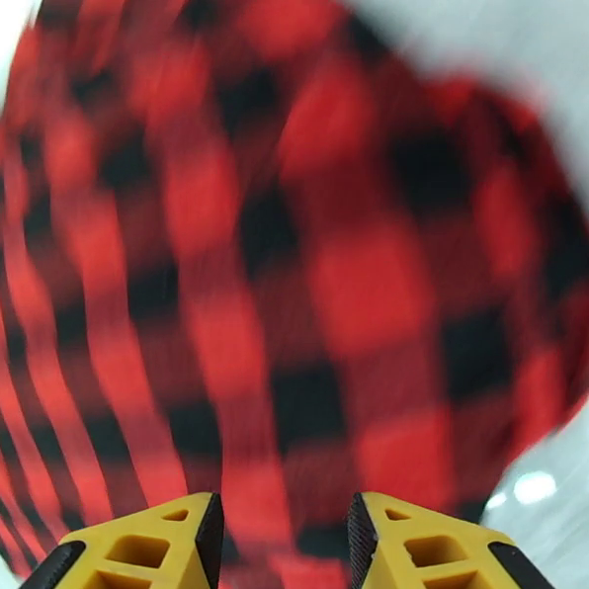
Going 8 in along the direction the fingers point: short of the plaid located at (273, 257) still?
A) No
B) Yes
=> A
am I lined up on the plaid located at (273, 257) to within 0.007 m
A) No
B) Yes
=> A
